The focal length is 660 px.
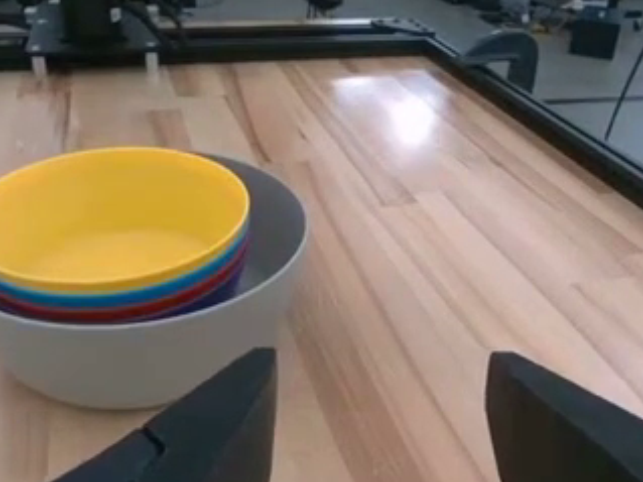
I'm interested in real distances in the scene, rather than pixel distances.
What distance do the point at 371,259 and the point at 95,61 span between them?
0.43 meters

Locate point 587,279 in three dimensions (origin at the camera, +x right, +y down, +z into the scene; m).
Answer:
(0.158, 0.023, 0.383)

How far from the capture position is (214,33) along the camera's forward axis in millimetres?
760

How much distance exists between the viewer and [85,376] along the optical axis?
24.8 cm

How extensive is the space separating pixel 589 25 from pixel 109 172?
4.58 metres

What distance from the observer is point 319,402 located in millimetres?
287

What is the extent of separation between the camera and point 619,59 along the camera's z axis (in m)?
4.25

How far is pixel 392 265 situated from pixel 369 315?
5.3 centimetres

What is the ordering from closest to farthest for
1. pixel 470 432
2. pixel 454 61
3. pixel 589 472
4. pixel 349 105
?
pixel 589 472, pixel 470 432, pixel 349 105, pixel 454 61

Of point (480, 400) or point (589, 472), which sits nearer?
point (589, 472)

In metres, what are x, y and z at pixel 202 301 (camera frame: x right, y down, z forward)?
(-0.046, 0.024, 0.254)

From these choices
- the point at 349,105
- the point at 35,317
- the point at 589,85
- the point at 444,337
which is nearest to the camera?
the point at 35,317

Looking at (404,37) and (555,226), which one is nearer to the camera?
(555,226)

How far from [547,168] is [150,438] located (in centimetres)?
49.3

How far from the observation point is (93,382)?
0.824 ft

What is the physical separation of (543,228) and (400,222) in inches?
3.77

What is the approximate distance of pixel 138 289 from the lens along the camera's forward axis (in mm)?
239

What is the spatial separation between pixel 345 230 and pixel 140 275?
0.654 ft

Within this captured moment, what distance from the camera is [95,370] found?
0.24m

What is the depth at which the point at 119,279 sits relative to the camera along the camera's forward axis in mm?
237

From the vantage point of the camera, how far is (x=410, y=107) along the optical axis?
621 millimetres

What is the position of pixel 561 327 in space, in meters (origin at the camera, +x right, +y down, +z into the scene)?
(0.127, 0.046, 0.342)

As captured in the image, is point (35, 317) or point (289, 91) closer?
point (35, 317)
